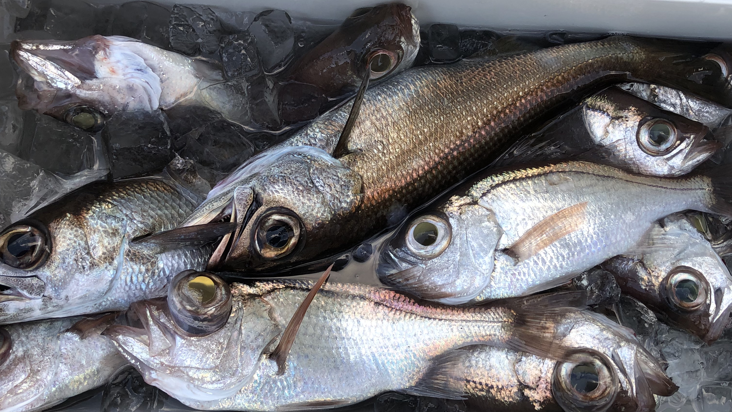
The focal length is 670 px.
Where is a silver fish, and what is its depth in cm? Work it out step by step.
Position in the image: (323, 347)
Opposite edges: (121, 347), (557, 335)
Apparent size = √((557 - 121)² + (347 - 335)²) = 436 px
Physical size ≈ 24.6 cm
Distance from the camera = focal length × physical size / apparent size = 670 × 24.6 / 436 = 37.8 cm
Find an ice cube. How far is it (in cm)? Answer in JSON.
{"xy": [8, 180], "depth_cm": 39.5}
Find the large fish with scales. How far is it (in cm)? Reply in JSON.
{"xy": [432, 142], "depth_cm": 39.7}
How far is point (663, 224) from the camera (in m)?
0.428
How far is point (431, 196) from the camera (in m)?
0.402
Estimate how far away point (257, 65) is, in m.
0.413
